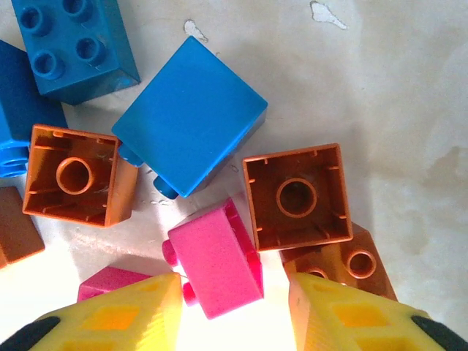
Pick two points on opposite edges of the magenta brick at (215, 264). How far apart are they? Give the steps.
Actual size ≈ 3.0 cm
Edge pixels: (194, 219), (236, 307)
Apparent size = √((236 - 194)² + (307 - 219)²) = 98 px
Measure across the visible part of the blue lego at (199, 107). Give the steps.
Actual size ≈ 3.8 cm
Edge pixels: (149, 166), (232, 71)
Apparent size = √((232 - 149)² + (166 - 71)²) = 126 px
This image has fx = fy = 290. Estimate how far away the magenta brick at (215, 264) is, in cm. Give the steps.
Depth = focal length · actual size / apparent size = 290 · 3.0 / 98 = 8.9 cm
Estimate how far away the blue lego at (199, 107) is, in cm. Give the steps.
Depth = focal length · actual size / apparent size = 290 · 3.8 / 126 = 8.7 cm
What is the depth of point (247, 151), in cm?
11.7
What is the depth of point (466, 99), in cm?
11.0
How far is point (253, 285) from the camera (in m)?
0.09
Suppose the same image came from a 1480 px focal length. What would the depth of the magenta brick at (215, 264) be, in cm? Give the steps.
Depth = focal length · actual size / apparent size = 1480 · 3.0 / 98 = 45.3 cm
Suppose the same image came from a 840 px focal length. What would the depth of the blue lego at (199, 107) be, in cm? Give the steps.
Depth = focal length · actual size / apparent size = 840 · 3.8 / 126 = 25.3 cm
